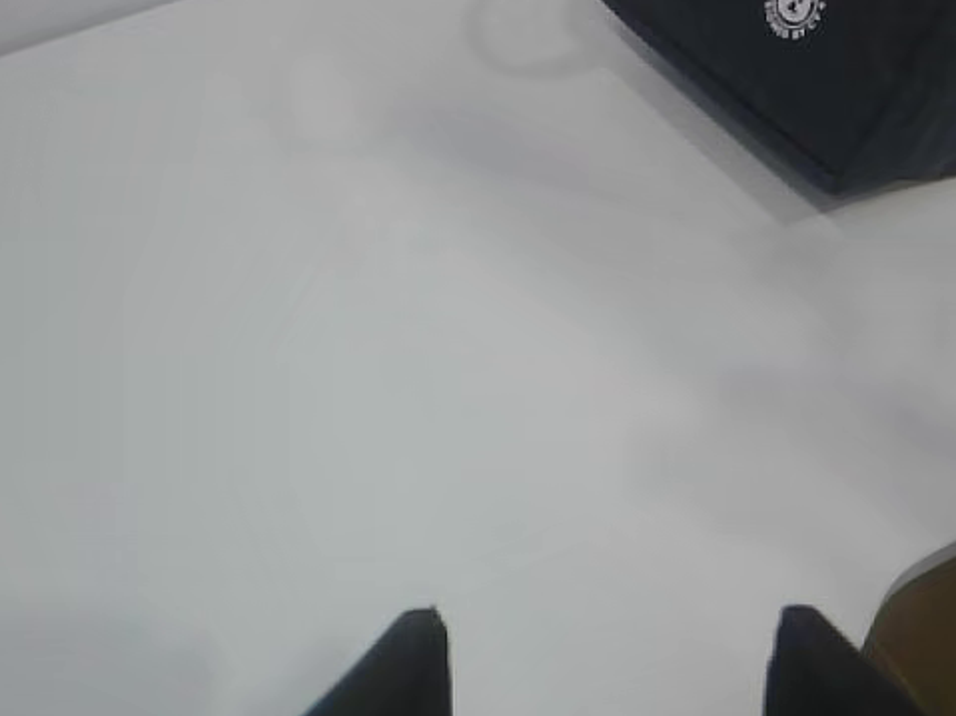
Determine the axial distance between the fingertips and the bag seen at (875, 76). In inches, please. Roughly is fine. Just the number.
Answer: 13
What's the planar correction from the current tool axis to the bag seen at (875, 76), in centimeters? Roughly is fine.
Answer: right by 11 and up by 6
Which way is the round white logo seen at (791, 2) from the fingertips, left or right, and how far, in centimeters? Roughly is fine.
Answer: right by 8
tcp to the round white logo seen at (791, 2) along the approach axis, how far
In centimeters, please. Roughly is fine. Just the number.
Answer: 36
